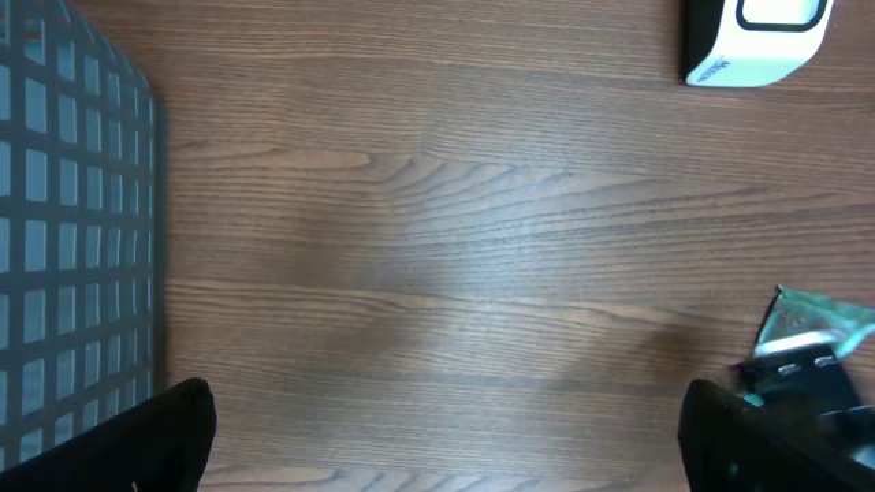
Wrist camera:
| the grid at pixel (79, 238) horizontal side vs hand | left |
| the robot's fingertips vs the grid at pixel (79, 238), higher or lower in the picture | lower |
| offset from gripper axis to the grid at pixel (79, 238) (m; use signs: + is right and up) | (-0.214, -0.038) |
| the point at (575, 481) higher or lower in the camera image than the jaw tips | lower |
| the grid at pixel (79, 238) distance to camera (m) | 0.261 |
